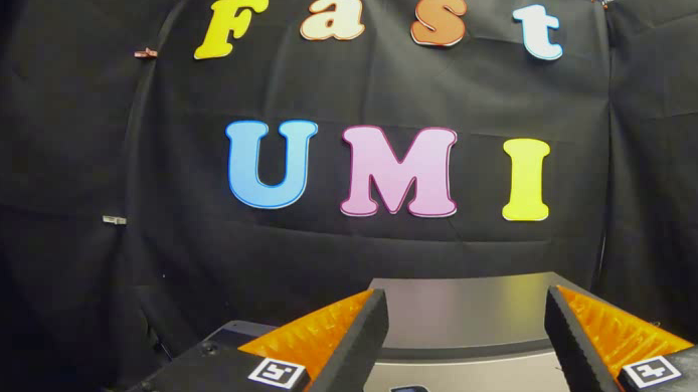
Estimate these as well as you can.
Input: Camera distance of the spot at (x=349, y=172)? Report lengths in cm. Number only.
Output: 104.3
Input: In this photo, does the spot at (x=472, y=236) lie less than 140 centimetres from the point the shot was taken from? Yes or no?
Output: yes
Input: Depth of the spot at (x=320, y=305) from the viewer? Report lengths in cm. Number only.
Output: 102.4
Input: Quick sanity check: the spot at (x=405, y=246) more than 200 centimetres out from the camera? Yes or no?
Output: no
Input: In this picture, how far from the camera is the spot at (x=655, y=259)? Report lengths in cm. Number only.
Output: 65.5
